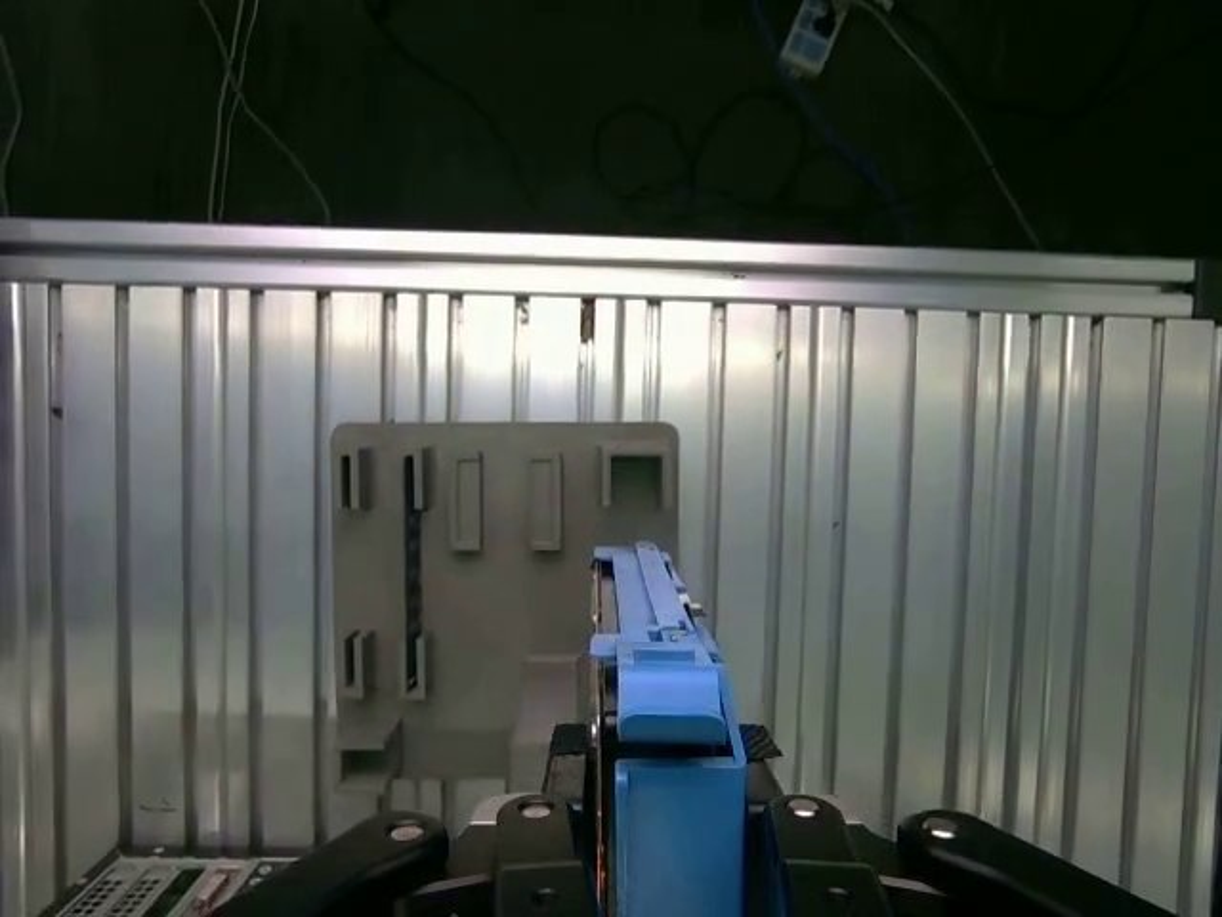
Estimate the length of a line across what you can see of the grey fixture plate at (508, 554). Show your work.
True span ≈ 21.6 cm
Edges: (503, 425), (503, 778)
Apparent span = 778 - 425 = 353 px
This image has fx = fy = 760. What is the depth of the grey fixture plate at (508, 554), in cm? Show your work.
Distance = focal length × true span / apparent span = 760 × 21.6 / 353 = 46.5 cm
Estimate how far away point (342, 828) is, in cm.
47.0
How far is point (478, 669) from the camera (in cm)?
45.8
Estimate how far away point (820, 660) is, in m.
0.47
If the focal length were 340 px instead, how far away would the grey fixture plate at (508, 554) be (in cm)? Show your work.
Distance = focal length × true span / apparent span = 340 × 21.6 / 353 = 20.8 cm
